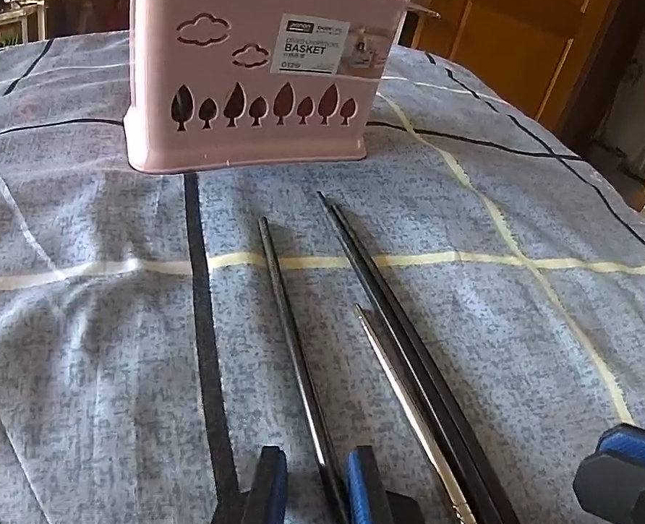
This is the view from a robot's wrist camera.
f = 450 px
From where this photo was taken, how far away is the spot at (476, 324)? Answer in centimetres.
Looks like 18.1 centimetres.
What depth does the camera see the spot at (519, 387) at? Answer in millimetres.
About 158 millimetres from the camera.
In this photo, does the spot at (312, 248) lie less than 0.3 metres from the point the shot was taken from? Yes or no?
yes
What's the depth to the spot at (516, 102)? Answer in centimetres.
Maybe 158.4 centimetres.
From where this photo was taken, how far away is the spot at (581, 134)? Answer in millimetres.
About 2802 millimetres from the camera.
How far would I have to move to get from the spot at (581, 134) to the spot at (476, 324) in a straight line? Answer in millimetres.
I'd say 3356 millimetres.
